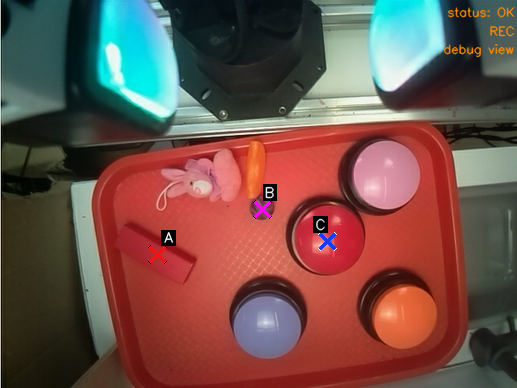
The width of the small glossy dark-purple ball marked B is 2.5 cm.
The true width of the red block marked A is 3.3 cm.
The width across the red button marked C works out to 7.5 cm.
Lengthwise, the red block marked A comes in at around 9.2 cm.
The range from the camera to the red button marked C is 26.3 cm.
